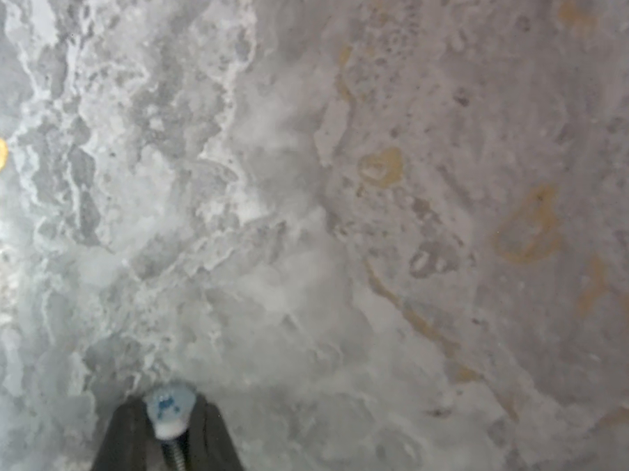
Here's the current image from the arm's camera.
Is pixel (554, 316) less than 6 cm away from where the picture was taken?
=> no
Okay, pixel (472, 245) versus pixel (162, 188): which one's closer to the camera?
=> pixel (162, 188)
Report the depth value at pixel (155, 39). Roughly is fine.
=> 8 cm
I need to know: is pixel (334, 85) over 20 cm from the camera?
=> no
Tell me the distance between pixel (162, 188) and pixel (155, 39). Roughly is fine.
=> 3 cm
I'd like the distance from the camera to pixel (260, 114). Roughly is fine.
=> 9 cm
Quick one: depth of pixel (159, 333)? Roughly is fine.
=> 9 cm
